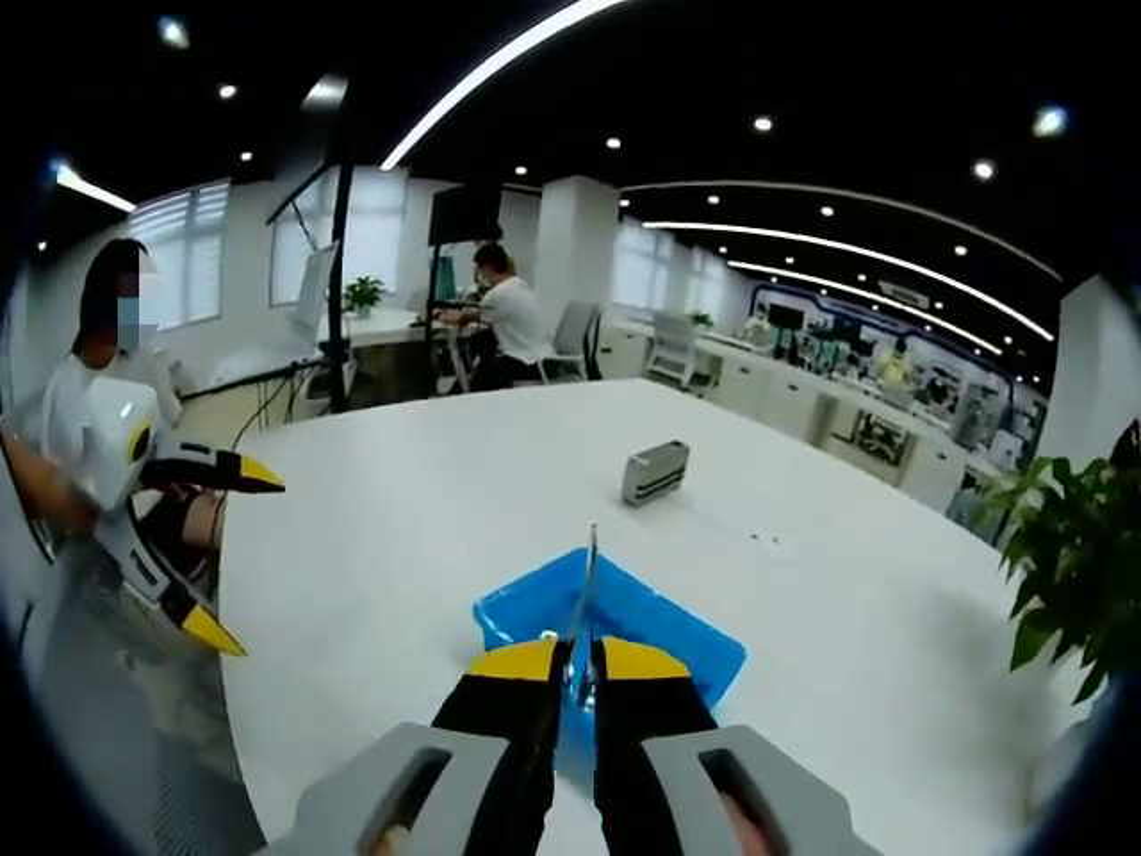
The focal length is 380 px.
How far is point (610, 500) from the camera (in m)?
0.51
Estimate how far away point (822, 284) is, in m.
4.62
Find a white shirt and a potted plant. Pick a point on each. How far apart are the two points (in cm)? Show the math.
White shirt: pixel (508, 307), depth ≈ 213.1 cm
Potted plant: pixel (362, 293), depth ≈ 258.5 cm
Gap across the image ≈ 144.8 cm
Depth gap = 258.5 - 213.1 = 45.4 cm
Straight-line distance = sqrt(gap across the image^2 + depth gap^2) = sqrt(144.8^2 + 45.4^2) = 151.8 cm
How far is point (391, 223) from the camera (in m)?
3.58
